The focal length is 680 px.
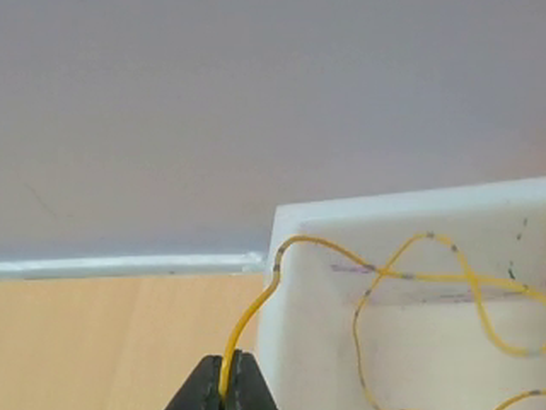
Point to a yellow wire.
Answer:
[253,310]

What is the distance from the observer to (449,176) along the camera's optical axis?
292 millimetres

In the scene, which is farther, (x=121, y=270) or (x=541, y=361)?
(x=121, y=270)

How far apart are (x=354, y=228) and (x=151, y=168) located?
10.8cm

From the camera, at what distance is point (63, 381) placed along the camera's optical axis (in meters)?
0.376

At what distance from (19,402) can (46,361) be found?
2.8 cm

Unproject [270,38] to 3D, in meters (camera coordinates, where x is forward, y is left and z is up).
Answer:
(0.247, 0.001, 0.058)

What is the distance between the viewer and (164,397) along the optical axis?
0.345 metres

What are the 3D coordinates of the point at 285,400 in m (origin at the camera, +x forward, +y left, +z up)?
(0.247, -0.005, -0.073)

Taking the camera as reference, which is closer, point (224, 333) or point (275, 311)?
point (275, 311)

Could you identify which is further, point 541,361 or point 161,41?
point 541,361

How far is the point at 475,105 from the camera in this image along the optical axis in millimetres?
256

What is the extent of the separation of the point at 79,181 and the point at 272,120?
0.396 feet

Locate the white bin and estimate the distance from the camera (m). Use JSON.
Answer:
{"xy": [437, 195], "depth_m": 0.267}

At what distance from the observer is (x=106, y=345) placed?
379 mm

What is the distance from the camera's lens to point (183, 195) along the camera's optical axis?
341 millimetres

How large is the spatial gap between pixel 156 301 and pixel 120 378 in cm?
4.9

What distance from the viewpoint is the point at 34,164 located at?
34.3cm

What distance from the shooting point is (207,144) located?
0.999 feet
